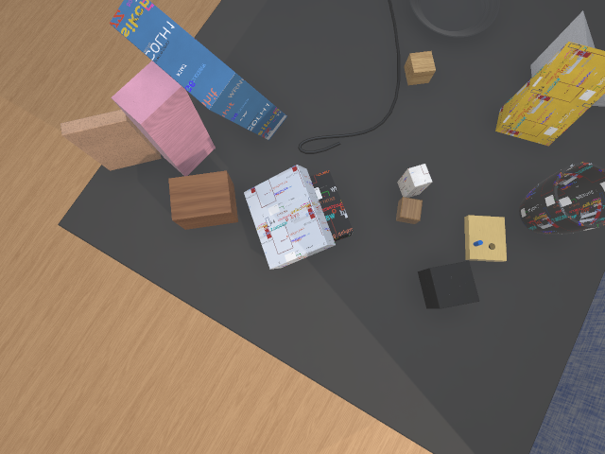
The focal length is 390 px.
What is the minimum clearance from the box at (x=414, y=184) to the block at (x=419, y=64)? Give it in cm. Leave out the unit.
15.1

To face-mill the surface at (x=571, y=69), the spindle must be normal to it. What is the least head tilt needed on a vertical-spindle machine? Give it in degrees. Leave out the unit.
76

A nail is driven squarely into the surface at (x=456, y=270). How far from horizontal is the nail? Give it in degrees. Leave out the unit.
90

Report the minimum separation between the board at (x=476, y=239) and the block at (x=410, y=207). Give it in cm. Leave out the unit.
7.0

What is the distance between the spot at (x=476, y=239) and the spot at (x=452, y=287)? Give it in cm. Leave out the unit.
9.5

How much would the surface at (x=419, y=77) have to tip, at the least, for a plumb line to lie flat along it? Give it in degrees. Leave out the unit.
1

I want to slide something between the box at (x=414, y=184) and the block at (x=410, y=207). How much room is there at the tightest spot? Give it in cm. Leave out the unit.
0.5

